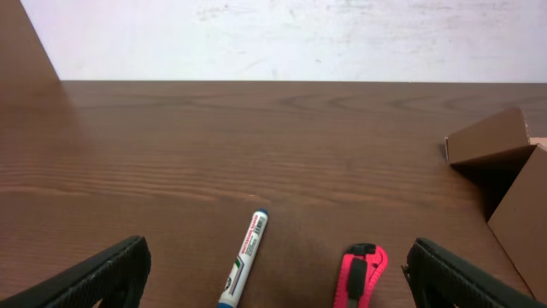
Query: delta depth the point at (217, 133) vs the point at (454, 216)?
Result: Just about 14.2cm.
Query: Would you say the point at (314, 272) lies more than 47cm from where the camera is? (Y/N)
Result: N.
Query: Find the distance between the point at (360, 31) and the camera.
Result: Roughly 51.4cm.
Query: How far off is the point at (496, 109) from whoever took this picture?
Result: It's 46.9cm away.
